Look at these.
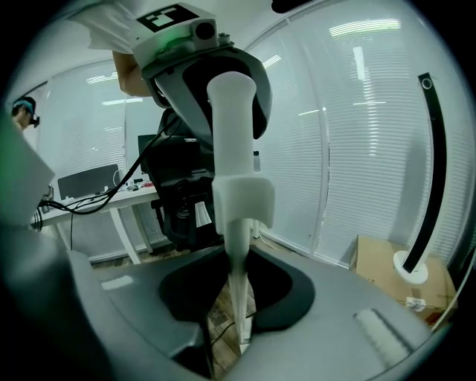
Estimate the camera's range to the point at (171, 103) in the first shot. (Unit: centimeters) ~6.4cm
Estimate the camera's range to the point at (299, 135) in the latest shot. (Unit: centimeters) ~77.7cm
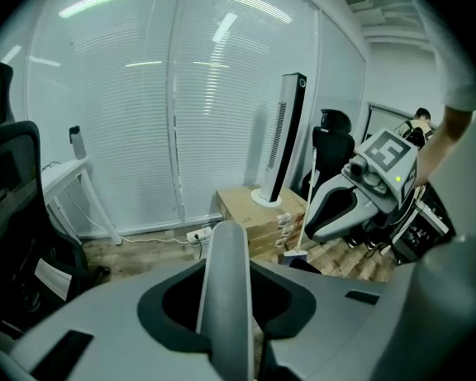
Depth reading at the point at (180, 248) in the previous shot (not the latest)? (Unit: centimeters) ~107.0cm
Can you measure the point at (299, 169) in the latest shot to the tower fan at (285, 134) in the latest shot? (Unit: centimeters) ~82.1cm
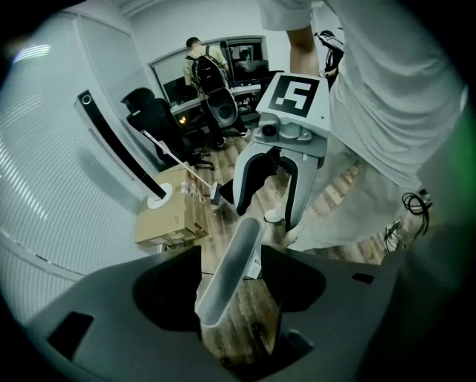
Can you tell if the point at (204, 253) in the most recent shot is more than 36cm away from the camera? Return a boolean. true
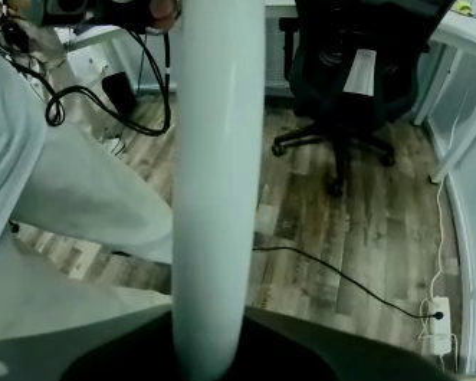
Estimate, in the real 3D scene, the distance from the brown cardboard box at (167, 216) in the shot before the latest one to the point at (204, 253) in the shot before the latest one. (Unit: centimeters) ~44.8cm
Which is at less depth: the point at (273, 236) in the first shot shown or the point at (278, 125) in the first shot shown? the point at (278, 125) in the first shot shown
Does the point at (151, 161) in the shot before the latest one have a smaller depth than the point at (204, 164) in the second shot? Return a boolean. false
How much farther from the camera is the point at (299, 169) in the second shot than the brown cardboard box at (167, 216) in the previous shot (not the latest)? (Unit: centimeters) 67.1cm
